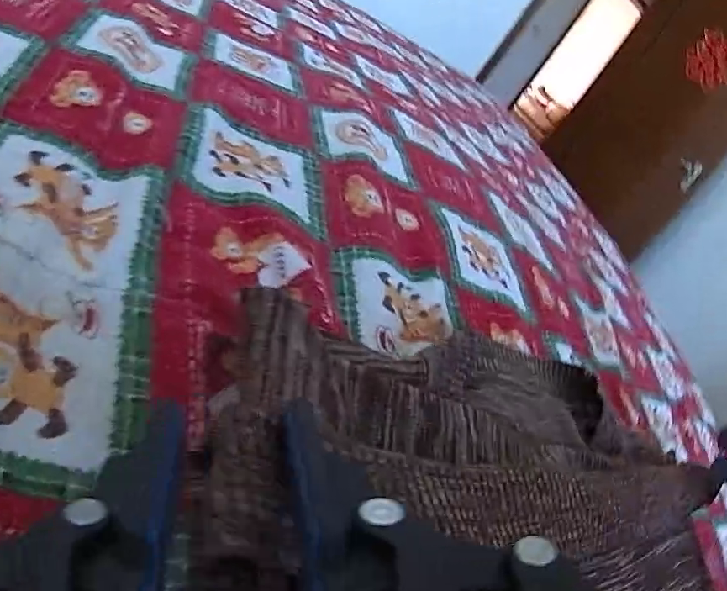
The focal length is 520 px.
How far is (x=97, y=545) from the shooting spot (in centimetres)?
6.4

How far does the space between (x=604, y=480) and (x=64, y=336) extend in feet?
0.87

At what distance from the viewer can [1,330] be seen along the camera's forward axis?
0.12 metres

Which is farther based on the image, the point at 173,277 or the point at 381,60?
the point at 381,60

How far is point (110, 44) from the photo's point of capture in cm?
27.7

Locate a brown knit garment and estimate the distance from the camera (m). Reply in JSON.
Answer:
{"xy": [455, 426], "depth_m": 0.202}

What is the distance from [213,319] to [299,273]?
0.06 metres

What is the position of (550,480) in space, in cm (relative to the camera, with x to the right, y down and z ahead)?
(8.9, 8.2, 21.2)

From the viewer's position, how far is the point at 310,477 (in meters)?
0.09

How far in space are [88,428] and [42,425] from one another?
0.01 metres

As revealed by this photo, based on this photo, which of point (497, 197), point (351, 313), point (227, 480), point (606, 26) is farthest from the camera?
point (606, 26)

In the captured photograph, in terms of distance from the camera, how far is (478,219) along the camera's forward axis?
0.42 metres

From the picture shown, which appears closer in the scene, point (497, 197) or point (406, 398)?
point (406, 398)

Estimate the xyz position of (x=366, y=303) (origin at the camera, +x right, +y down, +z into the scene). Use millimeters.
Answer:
(1, 4, 248)

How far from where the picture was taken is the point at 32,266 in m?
0.14

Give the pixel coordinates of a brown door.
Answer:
(682, 107)

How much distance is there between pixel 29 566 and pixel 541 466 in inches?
8.50

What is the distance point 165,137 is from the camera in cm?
24.4

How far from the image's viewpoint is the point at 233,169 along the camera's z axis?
0.26 meters
